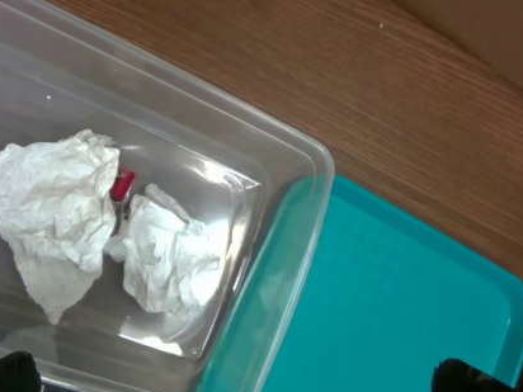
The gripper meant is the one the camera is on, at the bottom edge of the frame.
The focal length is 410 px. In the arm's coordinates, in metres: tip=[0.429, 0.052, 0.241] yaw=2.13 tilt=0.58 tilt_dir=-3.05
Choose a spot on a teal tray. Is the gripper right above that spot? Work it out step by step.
Teal tray: pixel (409, 303)
Going straight down, the gripper lands at: (149, 290)
Error right in the image ≈ 0.252 m
Error up in the image ≈ -0.020 m
Image right, in the arm's axes = (cos(yaw), sin(yaw)) = (cos(2.13), sin(2.13)) = (-0.531, 0.848)
Image up, in the arm's axes = (-sin(yaw), cos(yaw)) = (-0.848, -0.531)
Move = error right * image right + error up * image up = 0.252 * (-0.531, 0.848) + (-0.020) * (-0.848, -0.531) = (-0.117, 0.224) m
Target = tip + move = (0.429, 0.052) + (-0.117, 0.224) = (0.312, 0.276) m
Distance to move = sqrt((-0.117)^2 + 0.224^2) = 0.253 m
Lined up (within 0.02 m)? 0.253 >= 0.02, so no
